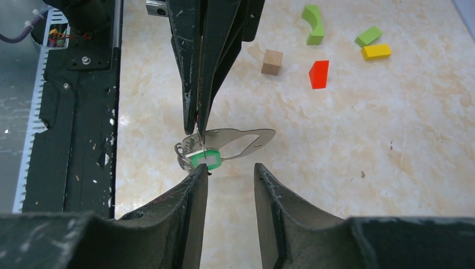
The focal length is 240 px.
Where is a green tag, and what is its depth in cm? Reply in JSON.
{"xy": [213, 162], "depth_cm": 17.5}
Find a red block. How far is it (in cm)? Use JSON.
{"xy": [319, 71], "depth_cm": 41.9}
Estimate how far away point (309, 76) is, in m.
0.441
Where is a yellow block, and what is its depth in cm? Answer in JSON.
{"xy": [376, 51], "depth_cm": 45.5}
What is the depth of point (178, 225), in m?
0.069
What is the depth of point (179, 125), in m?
0.394
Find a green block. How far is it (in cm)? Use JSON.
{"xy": [373, 33], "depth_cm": 46.9}
